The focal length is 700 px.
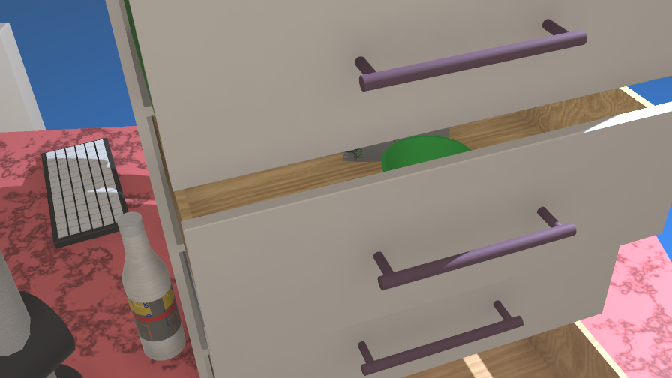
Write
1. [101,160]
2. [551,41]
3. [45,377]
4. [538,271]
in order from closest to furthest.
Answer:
[551,41] < [538,271] < [45,377] < [101,160]

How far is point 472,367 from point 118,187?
2.380ft

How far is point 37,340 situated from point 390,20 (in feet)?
1.932

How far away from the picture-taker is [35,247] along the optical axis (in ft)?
3.917

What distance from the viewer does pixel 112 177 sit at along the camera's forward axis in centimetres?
132.1

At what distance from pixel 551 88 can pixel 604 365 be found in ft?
1.291

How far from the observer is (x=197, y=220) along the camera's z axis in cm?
49.1

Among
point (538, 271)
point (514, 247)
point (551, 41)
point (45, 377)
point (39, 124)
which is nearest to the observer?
point (551, 41)

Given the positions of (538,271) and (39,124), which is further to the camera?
(39,124)

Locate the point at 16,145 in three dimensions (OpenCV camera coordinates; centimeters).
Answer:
(-66.0, -8.9, 145.7)

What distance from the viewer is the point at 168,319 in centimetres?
95.1

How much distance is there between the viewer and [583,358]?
2.761 feet

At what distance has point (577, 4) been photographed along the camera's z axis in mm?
522

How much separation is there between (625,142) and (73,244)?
93.0 cm

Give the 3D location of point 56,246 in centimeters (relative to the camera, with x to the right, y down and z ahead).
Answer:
(-47.0, 9.6, 118.5)

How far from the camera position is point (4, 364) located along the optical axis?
2.581 ft

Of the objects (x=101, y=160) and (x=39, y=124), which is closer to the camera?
(x=101, y=160)

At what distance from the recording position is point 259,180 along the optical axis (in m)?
0.767

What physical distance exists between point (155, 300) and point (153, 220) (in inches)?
13.41

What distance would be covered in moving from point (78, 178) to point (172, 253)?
2.338 ft

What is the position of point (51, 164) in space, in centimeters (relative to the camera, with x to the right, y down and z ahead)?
(-55.1, -4.7, 136.5)

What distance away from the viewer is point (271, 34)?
1.491 ft

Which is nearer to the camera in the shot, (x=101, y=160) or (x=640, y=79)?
(x=640, y=79)
